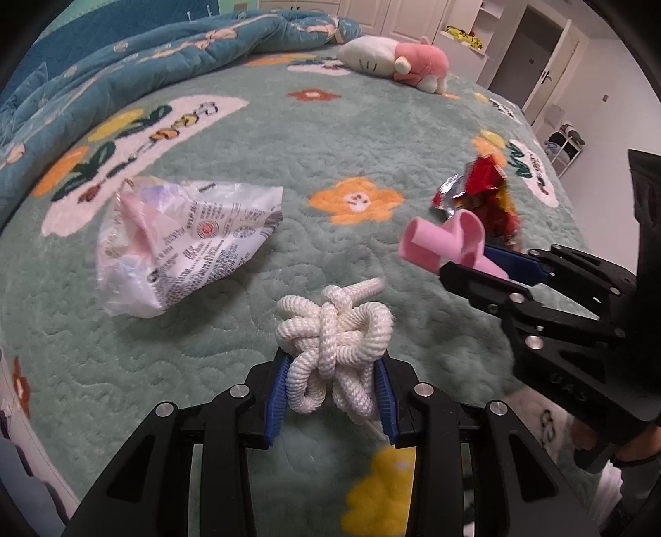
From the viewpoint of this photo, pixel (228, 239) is 5.7 inches away.
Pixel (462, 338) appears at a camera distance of 6.5 inches.
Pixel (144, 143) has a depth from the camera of 9.0 inches.
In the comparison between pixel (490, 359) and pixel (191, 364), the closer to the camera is pixel (191, 364).
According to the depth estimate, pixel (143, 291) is 4.2 inches from the camera.
